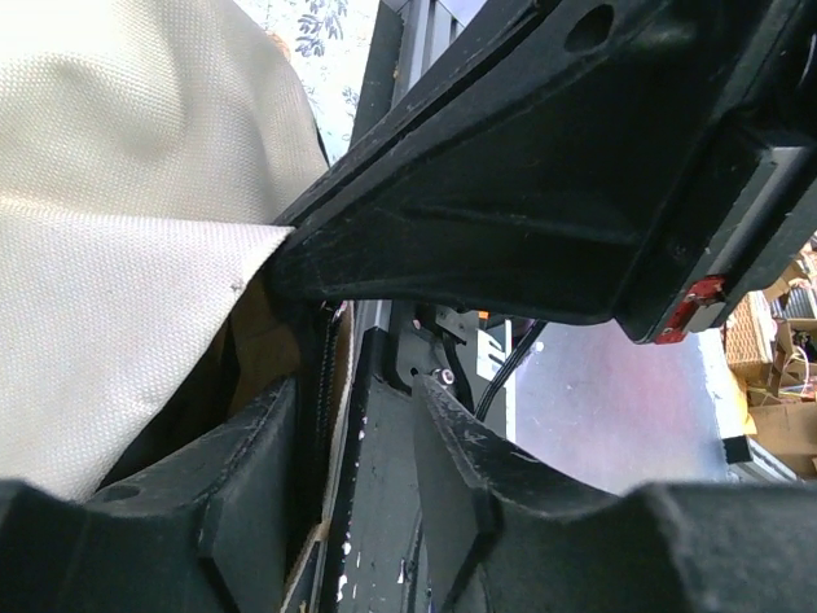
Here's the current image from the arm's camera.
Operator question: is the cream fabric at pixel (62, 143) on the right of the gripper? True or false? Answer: False.
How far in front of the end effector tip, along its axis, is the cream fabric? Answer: 2.2 cm.
